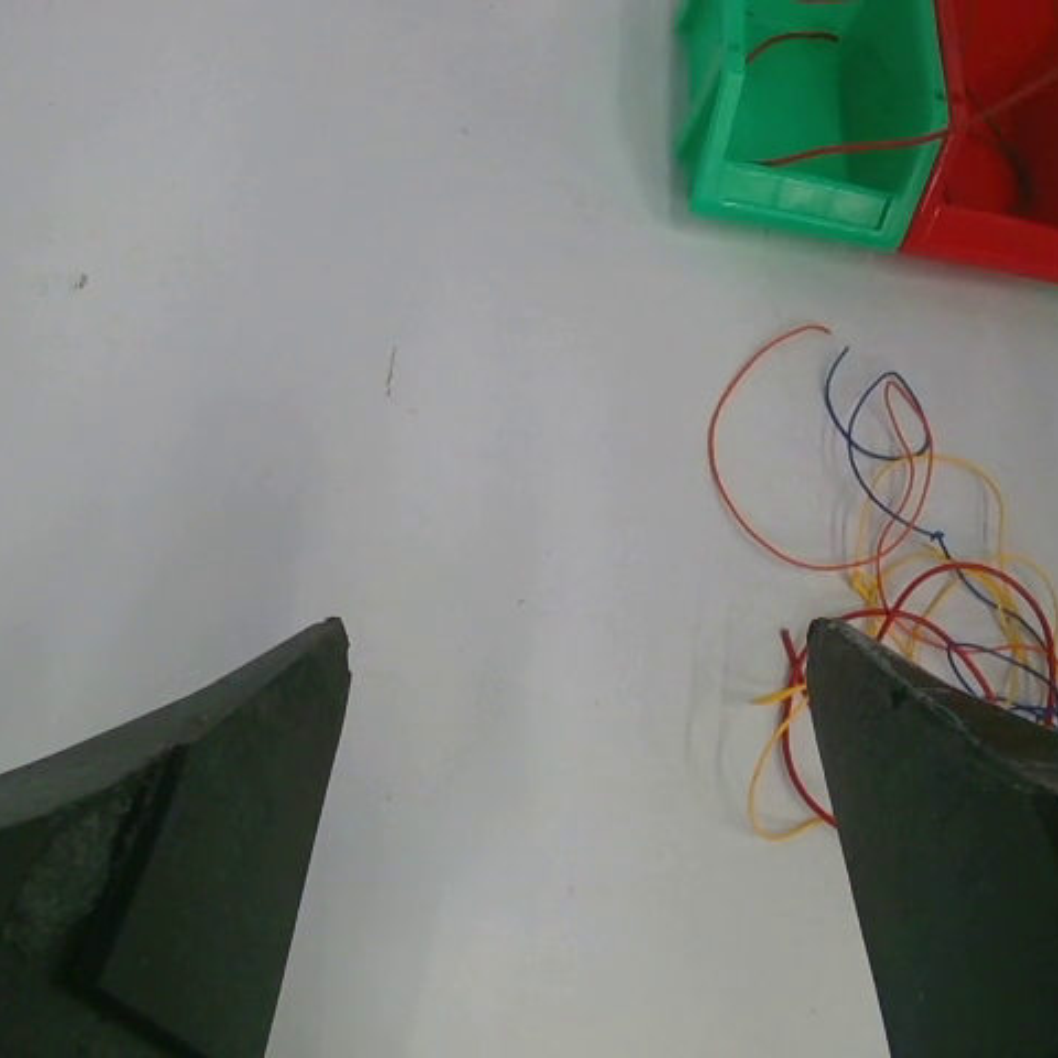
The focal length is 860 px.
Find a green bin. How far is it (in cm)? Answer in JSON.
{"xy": [814, 89], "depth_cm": 51.6}
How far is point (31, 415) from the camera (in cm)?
35.8
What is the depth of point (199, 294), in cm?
39.1
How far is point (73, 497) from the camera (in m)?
0.354
